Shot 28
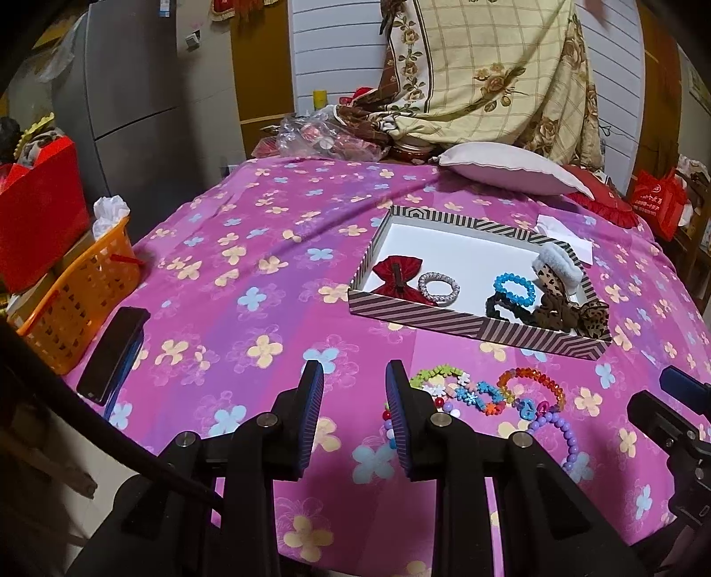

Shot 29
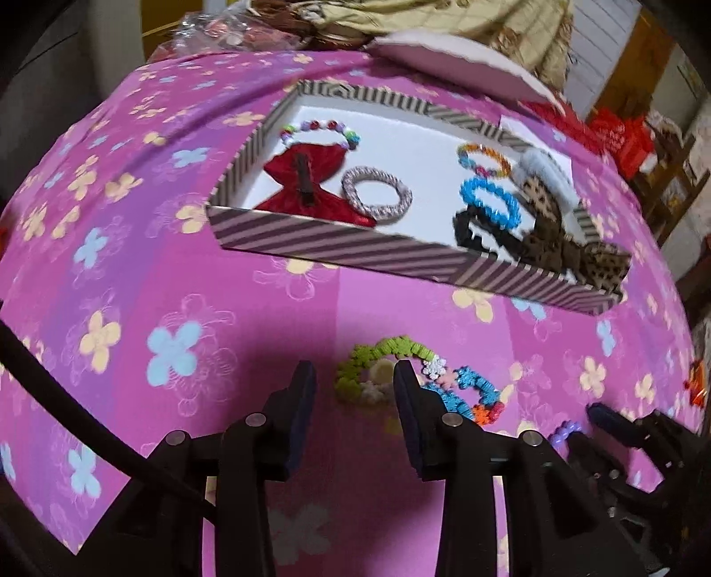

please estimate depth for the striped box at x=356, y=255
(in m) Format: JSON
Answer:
{"answer_m": 0.153}
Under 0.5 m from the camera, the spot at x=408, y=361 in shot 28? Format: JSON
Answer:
{"answer": true}
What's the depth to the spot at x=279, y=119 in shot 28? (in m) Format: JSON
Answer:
{"answer_m": 1.124}
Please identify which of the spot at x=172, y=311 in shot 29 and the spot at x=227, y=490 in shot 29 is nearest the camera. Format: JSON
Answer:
{"answer": "spot at x=227, y=490 in shot 29"}
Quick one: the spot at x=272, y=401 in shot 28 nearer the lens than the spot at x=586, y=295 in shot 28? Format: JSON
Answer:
{"answer": true}
